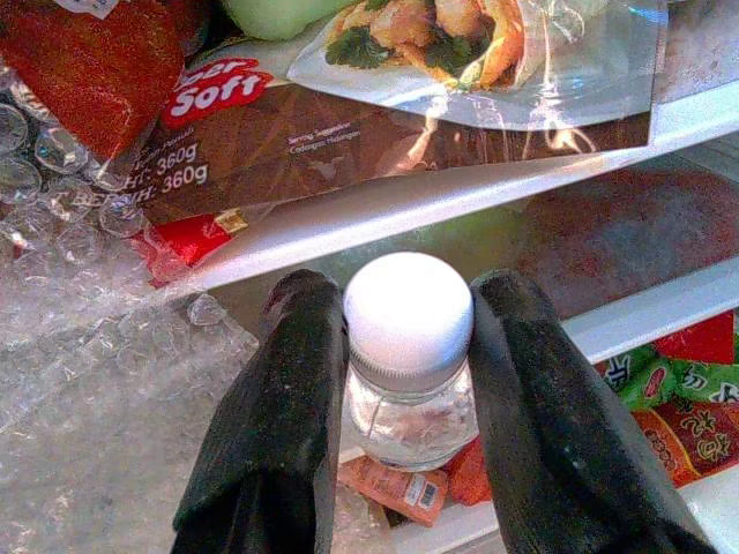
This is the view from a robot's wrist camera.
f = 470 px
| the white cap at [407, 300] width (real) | 2.4 cm. |
